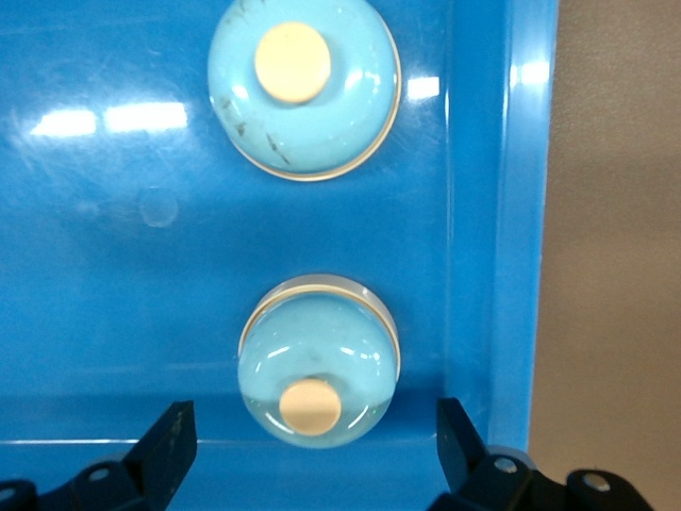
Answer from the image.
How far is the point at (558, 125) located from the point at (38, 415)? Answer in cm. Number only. 25.3
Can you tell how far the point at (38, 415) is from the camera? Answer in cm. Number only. 18.8
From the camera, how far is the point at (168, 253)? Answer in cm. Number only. 16.6
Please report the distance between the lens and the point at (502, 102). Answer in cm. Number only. 11.9
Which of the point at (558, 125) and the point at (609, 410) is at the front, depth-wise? point at (558, 125)
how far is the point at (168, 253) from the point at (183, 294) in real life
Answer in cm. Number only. 1.8
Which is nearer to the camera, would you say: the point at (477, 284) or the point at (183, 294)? point at (477, 284)
